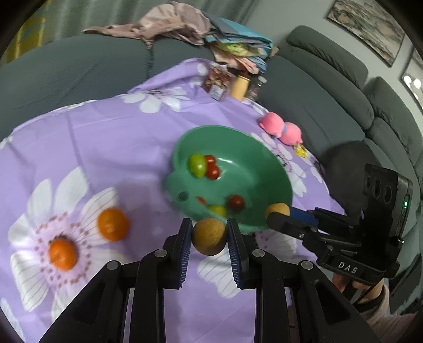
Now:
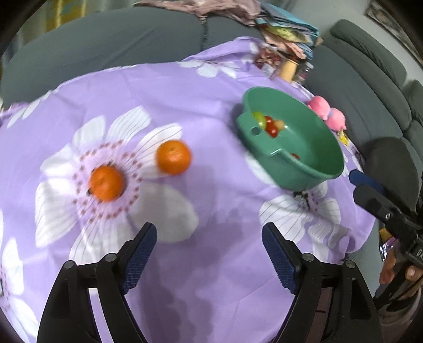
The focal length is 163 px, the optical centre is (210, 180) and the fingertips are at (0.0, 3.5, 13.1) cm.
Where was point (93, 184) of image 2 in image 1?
[52, 258]
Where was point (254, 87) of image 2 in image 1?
[190, 131]
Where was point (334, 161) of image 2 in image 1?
[281, 191]
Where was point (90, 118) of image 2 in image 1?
[39, 181]
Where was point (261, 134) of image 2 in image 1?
[189, 198]
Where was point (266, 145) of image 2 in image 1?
[194, 209]
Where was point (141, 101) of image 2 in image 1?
[81, 157]
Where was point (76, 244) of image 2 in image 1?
[54, 306]
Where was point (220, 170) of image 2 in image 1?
[157, 230]
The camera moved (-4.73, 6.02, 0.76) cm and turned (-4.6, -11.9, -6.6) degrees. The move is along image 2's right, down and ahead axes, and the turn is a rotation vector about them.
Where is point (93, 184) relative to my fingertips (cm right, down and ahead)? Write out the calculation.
In image 1: (52, 258)
Lens distortion: too large to triangulate
Depth ≈ 14.7 cm
Right of the camera ≈ -13.0 cm
Down from the camera ≈ 0.4 cm
Offset = (right, down, depth) - fingertips = (-13.0, 0.4, 14.7) - (0.0, 3.5, 13.1) = (-13.0, -3.1, 1.6) cm
Between the fingers? no
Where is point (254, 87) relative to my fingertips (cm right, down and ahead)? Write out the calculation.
In image 1: (190, 131)
Lens distortion: too large to triangulate
Depth ≈ 24.2 cm
Right of the camera ≈ 7.5 cm
Down from the camera ≈ -16.0 cm
Offset = (right, down, depth) - fingertips = (7.5, -16.0, 24.2) - (0.0, 3.5, 13.1) = (7.5, -19.5, 11.1) cm
Between the fingers? no
